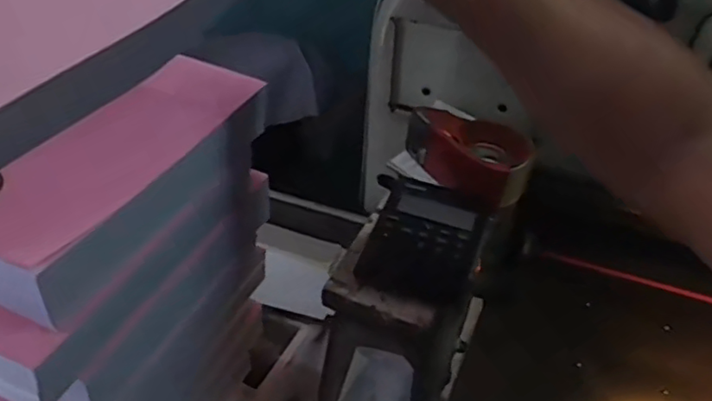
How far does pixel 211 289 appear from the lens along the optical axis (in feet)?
2.051

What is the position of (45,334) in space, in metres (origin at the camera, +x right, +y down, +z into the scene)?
(-0.210, 0.090, 0.416)

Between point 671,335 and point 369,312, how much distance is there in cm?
67.6

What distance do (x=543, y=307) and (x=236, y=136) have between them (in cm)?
71.6

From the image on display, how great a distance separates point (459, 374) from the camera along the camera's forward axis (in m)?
0.821

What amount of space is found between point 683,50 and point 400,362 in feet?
1.132

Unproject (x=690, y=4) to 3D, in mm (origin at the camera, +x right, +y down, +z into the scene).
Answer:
(345, -202, 634)

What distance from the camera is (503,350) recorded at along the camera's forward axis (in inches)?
33.44

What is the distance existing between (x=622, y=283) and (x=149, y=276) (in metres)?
0.794

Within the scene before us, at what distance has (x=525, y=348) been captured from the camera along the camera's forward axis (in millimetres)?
876

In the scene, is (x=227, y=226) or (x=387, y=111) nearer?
(x=227, y=226)

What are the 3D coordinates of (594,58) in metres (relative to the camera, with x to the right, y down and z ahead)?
(0.141, -0.084, 0.362)

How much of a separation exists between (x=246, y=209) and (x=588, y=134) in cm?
36.8

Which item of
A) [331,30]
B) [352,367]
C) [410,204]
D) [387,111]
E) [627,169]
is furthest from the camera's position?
[331,30]

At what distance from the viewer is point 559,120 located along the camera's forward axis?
0.387m

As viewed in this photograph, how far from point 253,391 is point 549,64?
2.043 feet

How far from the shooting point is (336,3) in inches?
49.96

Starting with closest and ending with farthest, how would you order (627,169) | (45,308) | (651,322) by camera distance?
(627,169) → (45,308) → (651,322)

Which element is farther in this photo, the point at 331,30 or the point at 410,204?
the point at 331,30

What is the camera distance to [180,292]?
0.585m

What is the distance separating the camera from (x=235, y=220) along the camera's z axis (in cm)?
62.2

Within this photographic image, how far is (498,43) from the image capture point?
0.398 meters
